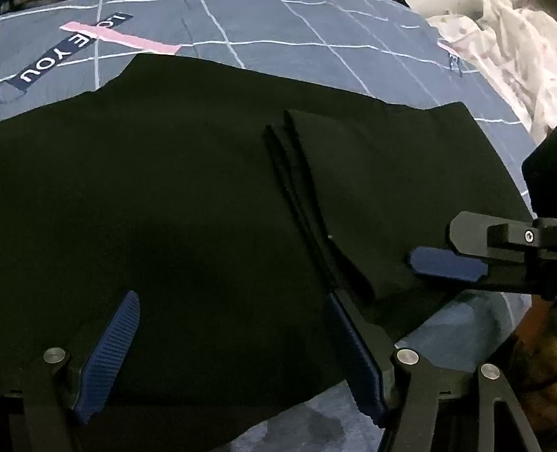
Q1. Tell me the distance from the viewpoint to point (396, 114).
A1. Approx. 26.8 cm.

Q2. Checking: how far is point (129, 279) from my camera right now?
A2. Approx. 12.9 cm.

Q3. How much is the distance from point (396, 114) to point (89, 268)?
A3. Approx. 27.5 cm.

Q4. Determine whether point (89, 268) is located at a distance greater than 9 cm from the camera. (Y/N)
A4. Y.

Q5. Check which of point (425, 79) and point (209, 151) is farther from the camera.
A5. Point (425, 79).

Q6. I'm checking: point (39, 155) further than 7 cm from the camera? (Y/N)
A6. Y.

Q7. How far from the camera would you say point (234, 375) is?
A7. Approx. 13.0 cm.

